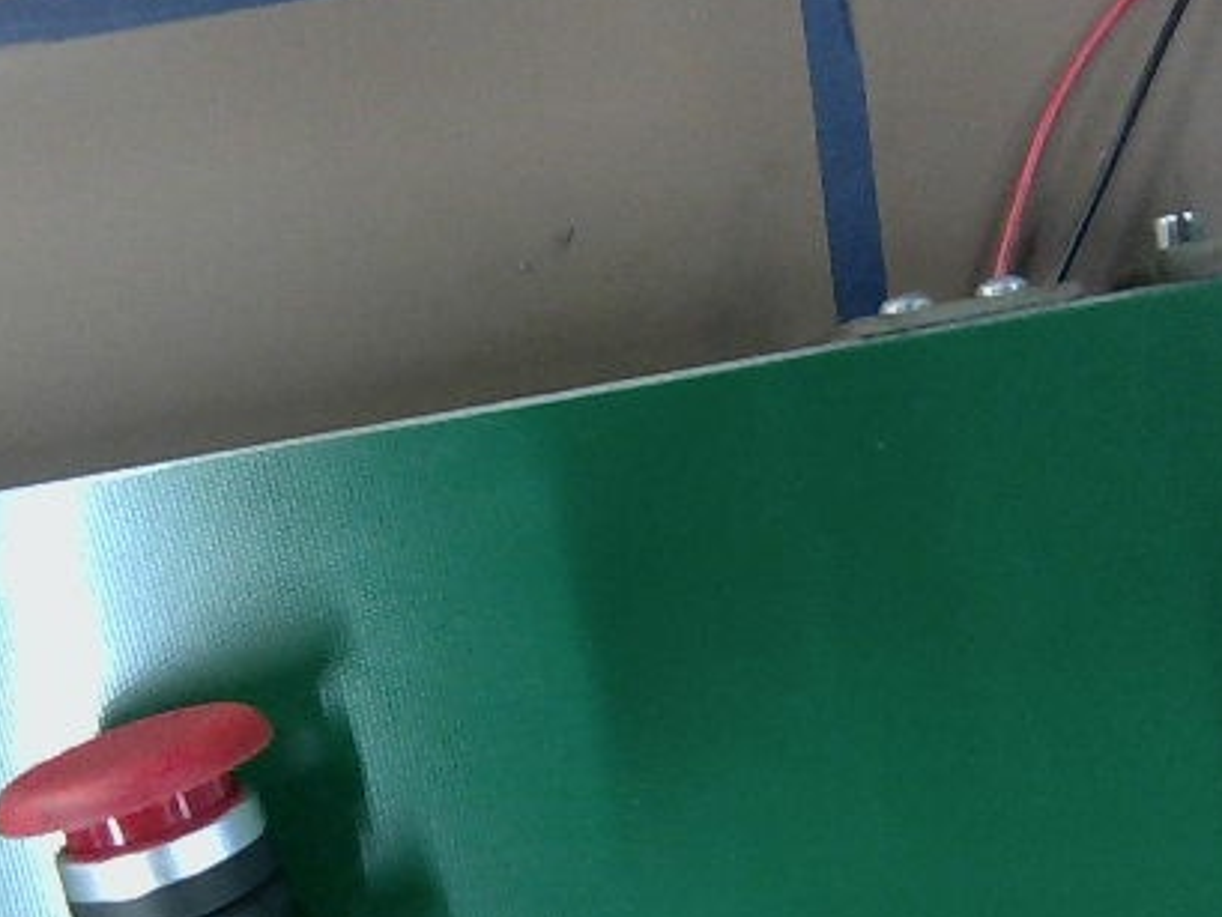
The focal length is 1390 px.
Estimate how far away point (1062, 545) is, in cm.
20.6
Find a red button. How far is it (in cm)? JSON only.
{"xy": [150, 781], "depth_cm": 18.7}
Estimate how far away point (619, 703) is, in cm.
21.2
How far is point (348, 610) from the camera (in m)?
0.210
